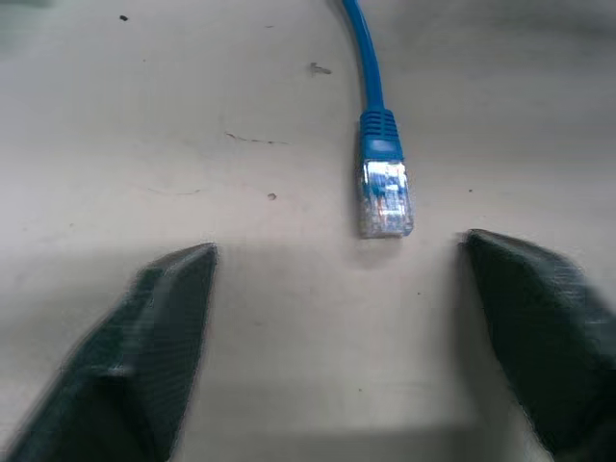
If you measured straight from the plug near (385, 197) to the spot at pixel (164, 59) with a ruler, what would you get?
9.6 centimetres.
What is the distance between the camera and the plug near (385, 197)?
10.3 centimetres.
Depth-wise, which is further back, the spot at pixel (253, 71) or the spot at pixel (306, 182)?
The spot at pixel (253, 71).
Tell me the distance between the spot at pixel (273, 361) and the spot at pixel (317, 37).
11.1 centimetres.
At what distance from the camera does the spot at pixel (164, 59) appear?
13.5 centimetres.
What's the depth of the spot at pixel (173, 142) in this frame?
12.0 centimetres.
